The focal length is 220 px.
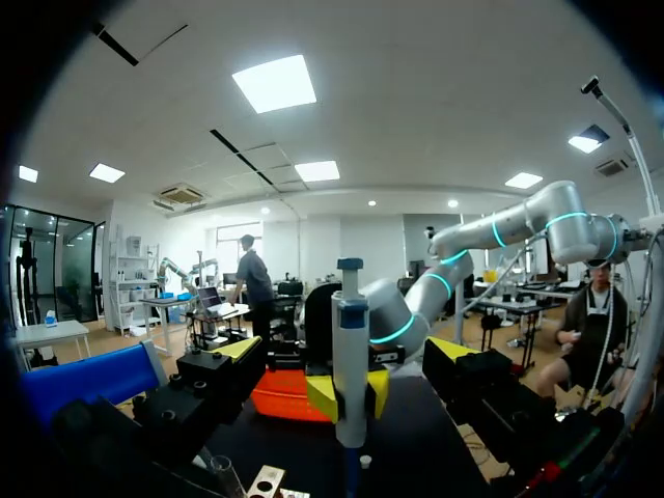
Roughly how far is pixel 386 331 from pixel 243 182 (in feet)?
11.904

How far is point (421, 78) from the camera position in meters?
1.281

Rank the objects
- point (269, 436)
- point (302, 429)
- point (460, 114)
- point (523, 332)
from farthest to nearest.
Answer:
point (523, 332) > point (460, 114) > point (302, 429) > point (269, 436)

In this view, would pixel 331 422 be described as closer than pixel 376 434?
No

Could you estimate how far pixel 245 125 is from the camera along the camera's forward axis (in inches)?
71.29

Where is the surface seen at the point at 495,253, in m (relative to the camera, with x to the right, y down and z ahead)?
(4.262, -0.166, 5.087)

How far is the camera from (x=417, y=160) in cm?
281.9

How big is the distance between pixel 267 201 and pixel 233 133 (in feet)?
7.150

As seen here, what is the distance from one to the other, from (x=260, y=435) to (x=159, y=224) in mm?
5408

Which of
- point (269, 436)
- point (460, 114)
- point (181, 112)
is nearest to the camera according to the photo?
point (269, 436)

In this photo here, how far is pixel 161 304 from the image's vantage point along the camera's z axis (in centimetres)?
208.8

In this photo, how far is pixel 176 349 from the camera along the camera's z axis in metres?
2.375

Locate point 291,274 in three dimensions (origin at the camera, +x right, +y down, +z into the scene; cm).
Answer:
(-125.1, 36.1, 526.2)

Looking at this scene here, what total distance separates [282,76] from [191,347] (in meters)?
3.154

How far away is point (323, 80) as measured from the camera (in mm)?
1365

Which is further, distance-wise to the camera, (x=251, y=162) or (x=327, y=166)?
(x=327, y=166)

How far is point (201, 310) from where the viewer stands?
182.3cm

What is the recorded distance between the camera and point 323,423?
1.415ft

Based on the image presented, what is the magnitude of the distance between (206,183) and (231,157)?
1006 millimetres

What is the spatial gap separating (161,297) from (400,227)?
5.325 m

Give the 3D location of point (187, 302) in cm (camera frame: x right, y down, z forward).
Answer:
(-214.5, 59.2, 245.8)

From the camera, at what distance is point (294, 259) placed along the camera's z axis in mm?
5312
